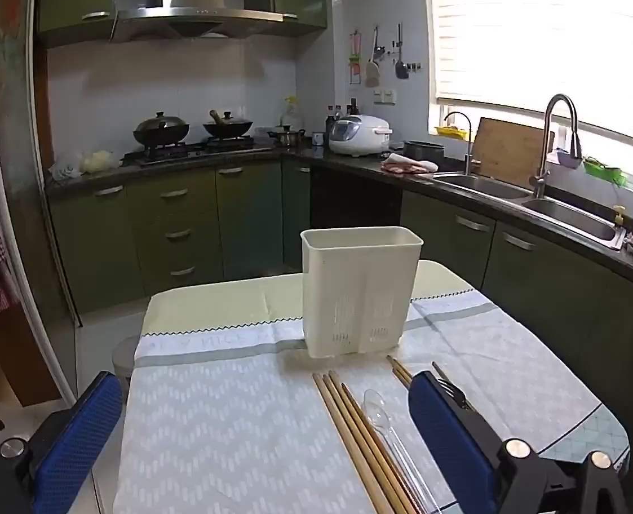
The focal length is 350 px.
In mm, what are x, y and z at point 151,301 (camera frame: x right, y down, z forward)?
(-290, 78, 561)

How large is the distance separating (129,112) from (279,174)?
3.353ft

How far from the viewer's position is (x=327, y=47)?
6.625 feet

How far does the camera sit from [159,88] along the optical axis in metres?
1.842

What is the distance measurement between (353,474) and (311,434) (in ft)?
0.216

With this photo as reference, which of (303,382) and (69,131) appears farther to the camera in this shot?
(69,131)

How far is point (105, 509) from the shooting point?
0.721m

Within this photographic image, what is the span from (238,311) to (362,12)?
2105mm

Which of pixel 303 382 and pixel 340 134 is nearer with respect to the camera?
pixel 303 382

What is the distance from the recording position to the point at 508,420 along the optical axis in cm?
34.0

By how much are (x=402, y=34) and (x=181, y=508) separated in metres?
2.141

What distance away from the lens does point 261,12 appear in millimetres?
1603

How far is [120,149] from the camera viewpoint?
181.2 centimetres

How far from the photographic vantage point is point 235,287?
61.4 cm

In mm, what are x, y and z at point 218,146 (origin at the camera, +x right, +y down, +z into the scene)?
(-561, -659, 1920)

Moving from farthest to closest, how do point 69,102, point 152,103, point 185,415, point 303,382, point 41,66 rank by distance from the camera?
point 152,103, point 69,102, point 41,66, point 303,382, point 185,415

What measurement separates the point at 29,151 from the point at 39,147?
21.3cm

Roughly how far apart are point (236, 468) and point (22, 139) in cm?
146.4

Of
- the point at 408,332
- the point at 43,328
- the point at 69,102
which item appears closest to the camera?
the point at 408,332

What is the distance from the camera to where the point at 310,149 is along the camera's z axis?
2002 millimetres

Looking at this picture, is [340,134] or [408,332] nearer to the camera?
[408,332]

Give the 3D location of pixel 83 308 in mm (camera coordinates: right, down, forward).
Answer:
(-1246, 266, 1546)

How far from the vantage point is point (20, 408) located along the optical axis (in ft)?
3.215
